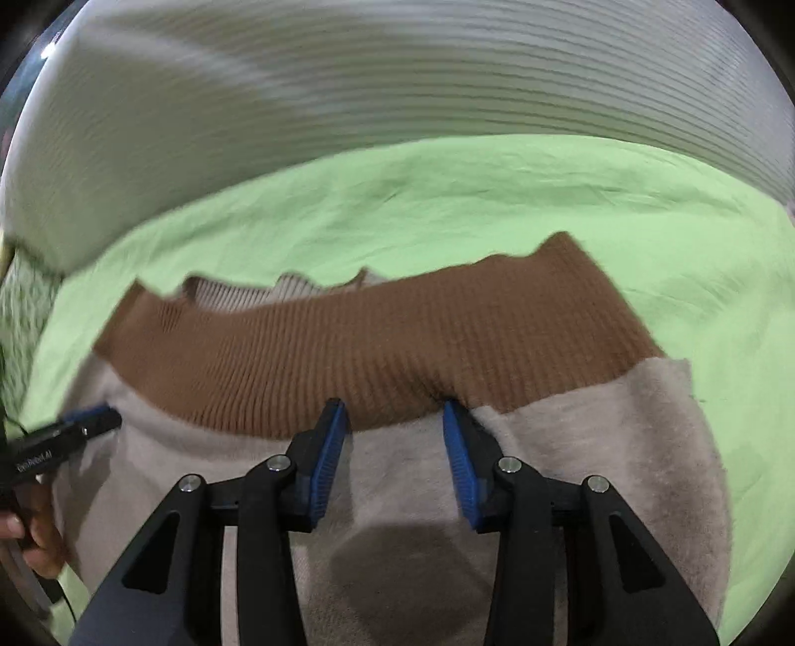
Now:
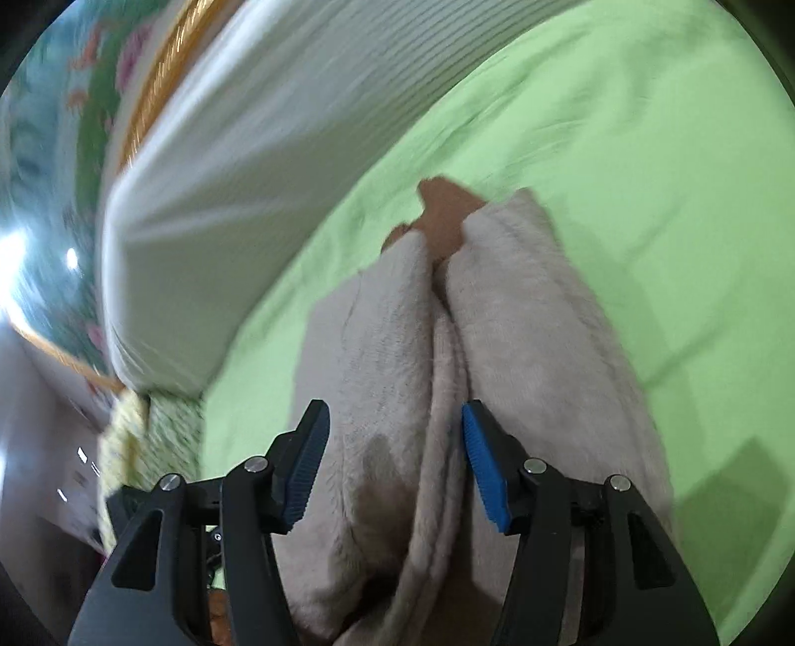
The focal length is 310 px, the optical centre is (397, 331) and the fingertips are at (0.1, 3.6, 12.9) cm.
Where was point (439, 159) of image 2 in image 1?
[557, 199]
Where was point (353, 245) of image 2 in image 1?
[361, 215]
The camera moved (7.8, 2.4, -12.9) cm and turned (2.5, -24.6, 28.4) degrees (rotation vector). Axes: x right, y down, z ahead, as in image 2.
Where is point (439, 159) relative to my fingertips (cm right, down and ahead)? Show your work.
Same point in image 1: (557, 199)
Lens distortion: large, but it mostly cancels out here
Without the rotation = (557, 199) rotated by (-2.5, 24.6, -28.4) degrees = (649, 58)
Parallax in x = 649 - 439 = 210 px
Pixels from centre = 649 - 397 = 252 px
Depth = (focal length * move right - pixels from centre * move ahead) / parallax = (310 * 7.8 - 252 * (-12.9)) / 210 = (2418 - (-3250.8)) / 210 = 5668.8 / 210 = 27.0 cm
Right of the camera ≈ 4.2 cm
Down from the camera ≈ -17.0 cm
From the fingertips = (right, down, depth) - fingertips = (4.2, -17.0, 27.0) - (0.1, 3.6, 12.9) = (4.1, -20.6, 14.1) cm
Is that point where the fingertips would close? no
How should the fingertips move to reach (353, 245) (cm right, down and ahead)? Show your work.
Same point in image 1: (361, 215)
Lens distortion: small
Without the rotation = (361, 215) rotated by (-2.5, 24.6, -28.4) degrees = (443, 227)
Parallax in x = 443 - 353 = 90 px
Pixels from centre = 443 - 397 = 46 px
Depth = (focal length * move right - pixels from centre * move ahead) / parallax = (310 * 7.8 - 46 * (-12.9)) / 90 = (2418 - (-593.4)) / 90 = 3011.4 / 90 = 33.5 cm
Right of the camera ≈ -4.9 cm
Down from the camera ≈ -9.6 cm
From the fingertips = (right, down, depth) - fingertips = (-4.9, -9.6, 33.5) - (0.1, 3.6, 12.9) = (-5.0, -13.2, 20.6) cm
Is that point where the fingertips would close? no
